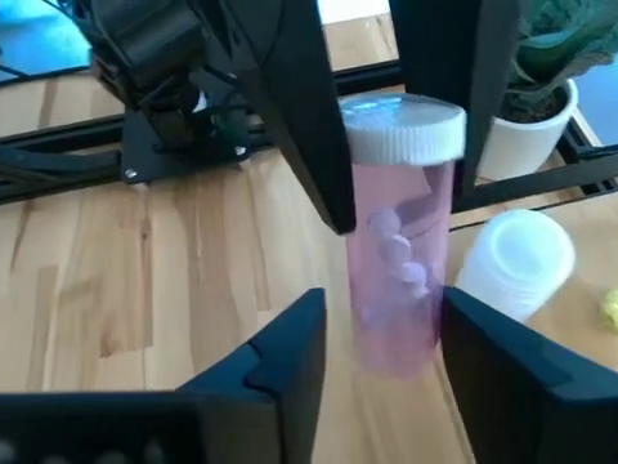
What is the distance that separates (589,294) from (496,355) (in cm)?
15.5

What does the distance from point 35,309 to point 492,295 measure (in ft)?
1.276

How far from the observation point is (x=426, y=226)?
91 mm

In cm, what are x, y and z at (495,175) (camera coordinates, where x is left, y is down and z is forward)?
(-18.0, -5.4, 38.6)

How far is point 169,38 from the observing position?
1.060 ft

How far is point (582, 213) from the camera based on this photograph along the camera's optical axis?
207mm

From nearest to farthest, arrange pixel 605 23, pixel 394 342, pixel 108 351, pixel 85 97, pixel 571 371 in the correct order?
1. pixel 571 371
2. pixel 394 342
3. pixel 605 23
4. pixel 108 351
5. pixel 85 97

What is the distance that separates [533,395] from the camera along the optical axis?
0.191ft

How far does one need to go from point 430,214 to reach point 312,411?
0.048m

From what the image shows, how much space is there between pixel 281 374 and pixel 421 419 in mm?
280

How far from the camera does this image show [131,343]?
0.357 m

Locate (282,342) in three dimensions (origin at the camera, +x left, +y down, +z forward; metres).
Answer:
(0.004, 0.020, 0.074)

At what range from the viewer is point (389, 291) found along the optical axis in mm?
97

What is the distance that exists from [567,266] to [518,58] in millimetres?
210

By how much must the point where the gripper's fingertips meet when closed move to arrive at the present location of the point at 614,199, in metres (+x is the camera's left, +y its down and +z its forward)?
(-0.144, -0.036, 0.101)

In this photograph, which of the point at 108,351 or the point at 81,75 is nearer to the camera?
the point at 108,351

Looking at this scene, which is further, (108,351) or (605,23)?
(108,351)

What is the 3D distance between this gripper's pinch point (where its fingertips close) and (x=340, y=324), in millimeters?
243

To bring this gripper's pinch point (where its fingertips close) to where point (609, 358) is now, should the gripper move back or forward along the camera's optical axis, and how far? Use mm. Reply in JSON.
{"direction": "forward", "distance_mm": 64}

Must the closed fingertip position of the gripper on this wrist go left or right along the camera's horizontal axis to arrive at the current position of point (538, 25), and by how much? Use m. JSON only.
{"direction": "right", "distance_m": 0.134}

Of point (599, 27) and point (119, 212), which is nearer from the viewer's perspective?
point (599, 27)

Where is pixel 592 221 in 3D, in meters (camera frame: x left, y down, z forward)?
(-0.149, -0.006, 0.204)

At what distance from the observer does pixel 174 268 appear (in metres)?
0.387

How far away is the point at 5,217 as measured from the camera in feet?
1.437

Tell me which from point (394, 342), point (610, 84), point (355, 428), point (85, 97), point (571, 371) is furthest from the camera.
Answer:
point (610, 84)

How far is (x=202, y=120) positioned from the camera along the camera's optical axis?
1.353 feet

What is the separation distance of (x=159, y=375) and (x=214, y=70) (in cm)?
29.3
